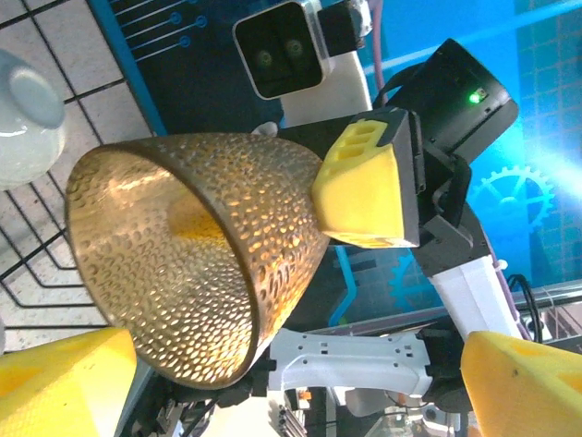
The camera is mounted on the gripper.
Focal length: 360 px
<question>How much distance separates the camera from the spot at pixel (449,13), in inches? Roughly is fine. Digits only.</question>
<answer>22</answer>
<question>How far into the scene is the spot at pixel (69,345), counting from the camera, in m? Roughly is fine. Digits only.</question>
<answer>0.08</answer>
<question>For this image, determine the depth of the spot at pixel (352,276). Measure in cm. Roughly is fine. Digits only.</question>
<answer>77</answer>
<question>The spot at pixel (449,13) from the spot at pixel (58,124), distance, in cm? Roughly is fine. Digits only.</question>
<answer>56</answer>
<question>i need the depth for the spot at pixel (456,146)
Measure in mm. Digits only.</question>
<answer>248</answer>
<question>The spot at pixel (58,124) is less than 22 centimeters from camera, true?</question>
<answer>No</answer>
